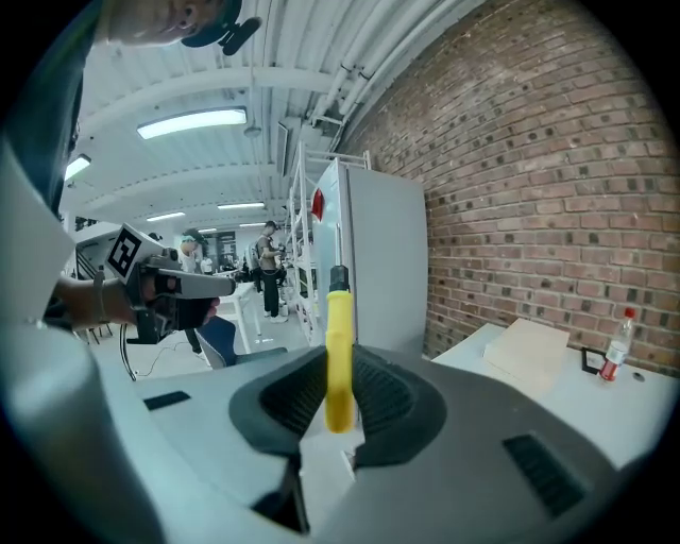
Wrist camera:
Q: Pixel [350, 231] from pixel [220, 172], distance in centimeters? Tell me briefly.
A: About 323.6 cm, straight-line.
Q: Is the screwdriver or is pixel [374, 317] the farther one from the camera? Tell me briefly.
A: pixel [374, 317]
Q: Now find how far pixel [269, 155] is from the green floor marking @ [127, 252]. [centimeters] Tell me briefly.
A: I can't answer that: there isn't a green floor marking in the photo.
